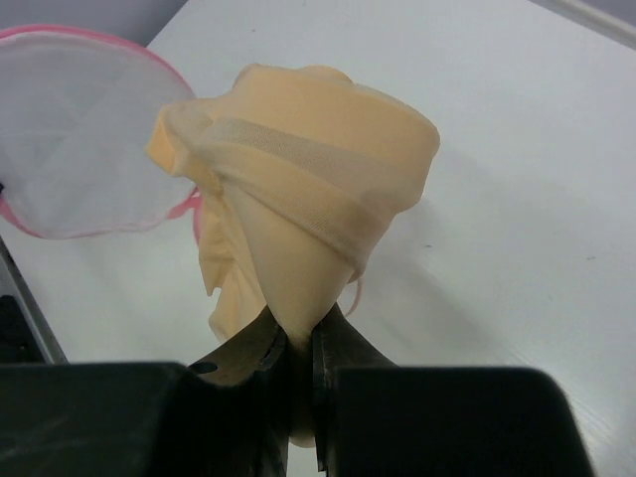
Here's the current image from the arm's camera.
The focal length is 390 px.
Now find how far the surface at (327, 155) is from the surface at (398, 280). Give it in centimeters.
30.5 centimeters

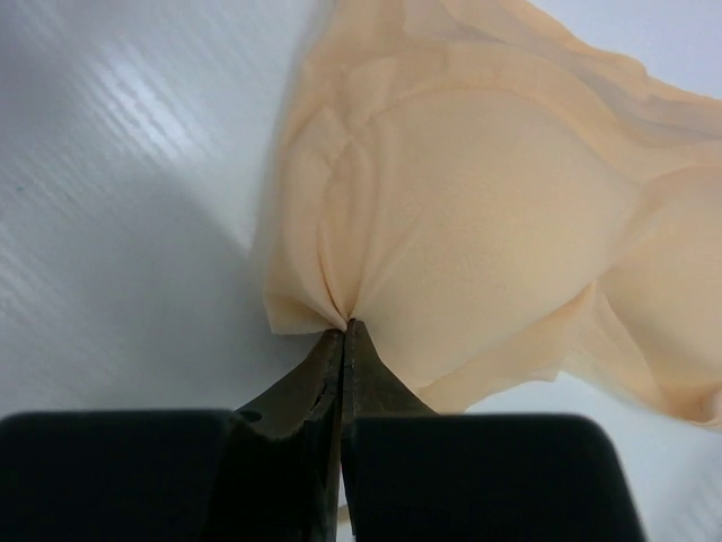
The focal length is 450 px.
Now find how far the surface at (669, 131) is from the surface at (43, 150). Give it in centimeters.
23.3 centimeters

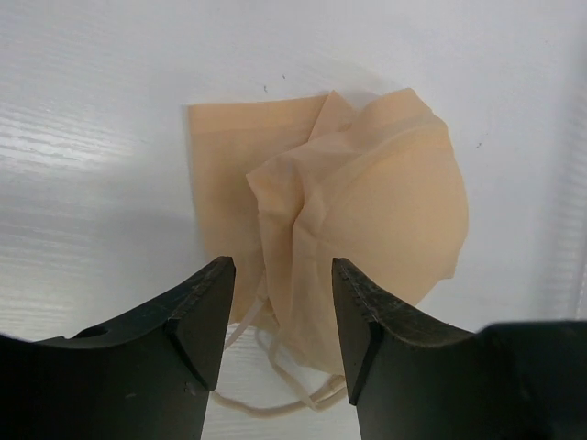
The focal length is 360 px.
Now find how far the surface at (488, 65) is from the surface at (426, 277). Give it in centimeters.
18.1 centimeters

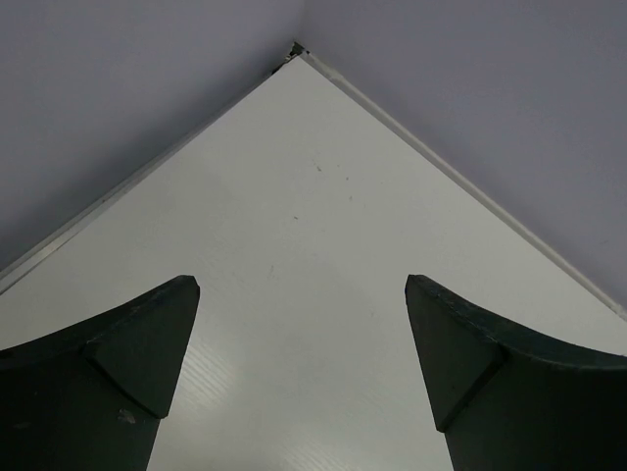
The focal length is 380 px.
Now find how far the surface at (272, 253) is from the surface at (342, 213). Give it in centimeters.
10.2 centimeters

